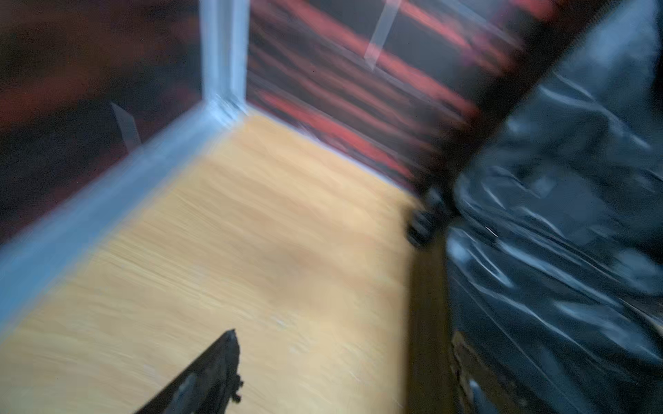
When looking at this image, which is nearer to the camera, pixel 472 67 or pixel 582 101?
pixel 582 101

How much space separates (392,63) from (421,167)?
193 millimetres

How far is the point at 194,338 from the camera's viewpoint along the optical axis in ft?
0.739

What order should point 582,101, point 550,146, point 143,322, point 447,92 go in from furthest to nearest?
point 447,92 > point 550,146 > point 582,101 > point 143,322

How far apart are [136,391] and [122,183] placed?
22.3cm

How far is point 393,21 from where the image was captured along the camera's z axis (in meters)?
0.326

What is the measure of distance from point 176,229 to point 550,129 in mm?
489

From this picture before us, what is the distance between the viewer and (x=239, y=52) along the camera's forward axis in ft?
1.318

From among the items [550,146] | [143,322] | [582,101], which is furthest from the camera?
[550,146]

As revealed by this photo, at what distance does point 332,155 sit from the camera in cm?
47.0

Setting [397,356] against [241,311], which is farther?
[397,356]

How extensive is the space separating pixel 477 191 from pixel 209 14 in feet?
1.530

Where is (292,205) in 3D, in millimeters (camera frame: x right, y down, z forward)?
(-66, -2, 361)

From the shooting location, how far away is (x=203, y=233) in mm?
285

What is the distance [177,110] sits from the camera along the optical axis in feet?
1.166

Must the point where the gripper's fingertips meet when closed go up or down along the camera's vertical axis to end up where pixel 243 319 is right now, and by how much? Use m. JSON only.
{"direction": "down", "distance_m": 0.063}

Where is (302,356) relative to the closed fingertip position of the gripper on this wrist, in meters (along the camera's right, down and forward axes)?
(-0.035, 0.101, 0.155)

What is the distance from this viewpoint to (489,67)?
33.4cm

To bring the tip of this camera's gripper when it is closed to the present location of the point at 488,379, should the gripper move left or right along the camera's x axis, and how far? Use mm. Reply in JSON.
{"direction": "right", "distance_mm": 48}

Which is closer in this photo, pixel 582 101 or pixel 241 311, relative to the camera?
pixel 241 311

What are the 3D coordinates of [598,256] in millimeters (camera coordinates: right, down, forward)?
(393, 68, 343)

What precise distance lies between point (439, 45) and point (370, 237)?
0.285m

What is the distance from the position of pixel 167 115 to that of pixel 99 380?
0.306 metres

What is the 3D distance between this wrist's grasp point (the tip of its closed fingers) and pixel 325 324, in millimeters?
202

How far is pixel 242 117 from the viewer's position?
0.437 m

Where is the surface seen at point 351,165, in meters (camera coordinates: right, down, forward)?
(0.035, -0.080, 0.476)

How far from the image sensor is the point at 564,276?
0.346m
